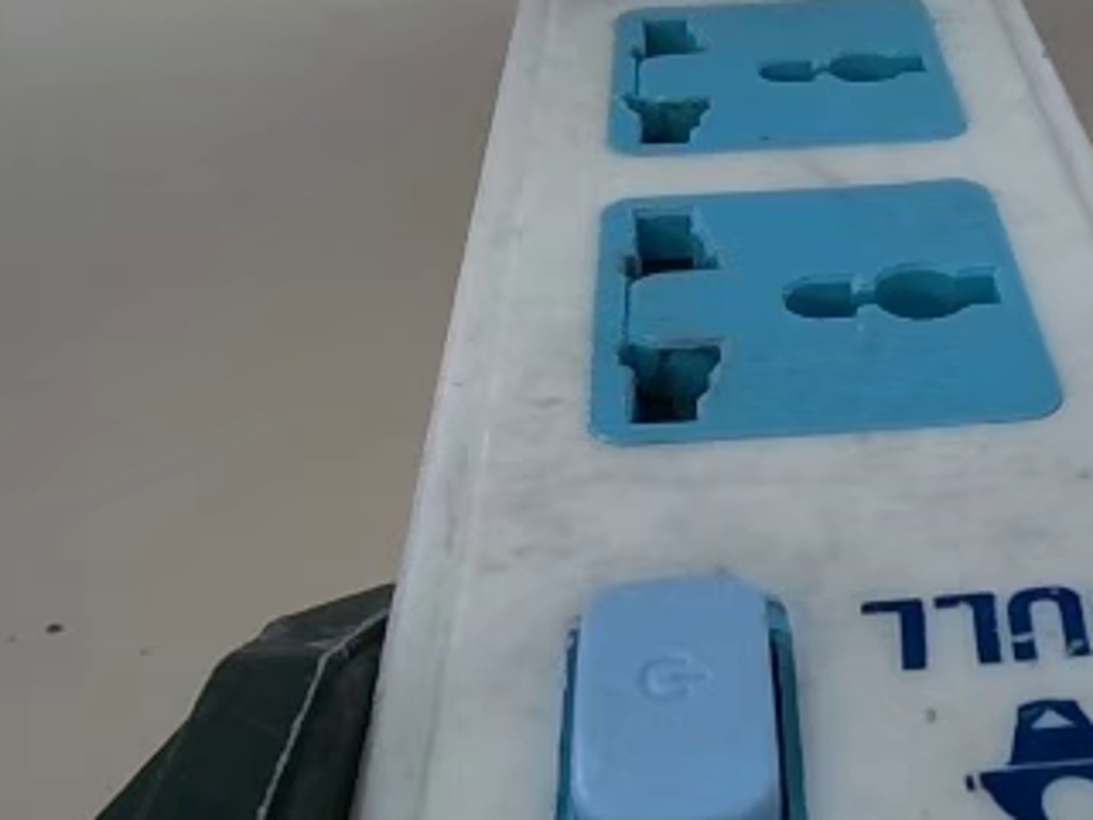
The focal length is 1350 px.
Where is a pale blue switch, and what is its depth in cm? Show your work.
Pixel: (678, 708)
Edge pixels: (572, 732), (776, 722)
Size in pixels = √((776 - 572)² + (732 - 722)²) = 204 px
Physical size ≈ 1.0 cm
Distance from the camera = focal length × physical size / size in pixels = 1350 × 1.0 / 204 = 6.6 cm
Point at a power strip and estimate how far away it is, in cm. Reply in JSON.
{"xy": [882, 811], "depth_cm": 6.7}
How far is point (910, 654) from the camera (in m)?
0.074
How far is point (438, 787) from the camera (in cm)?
6.9
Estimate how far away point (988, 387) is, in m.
0.092
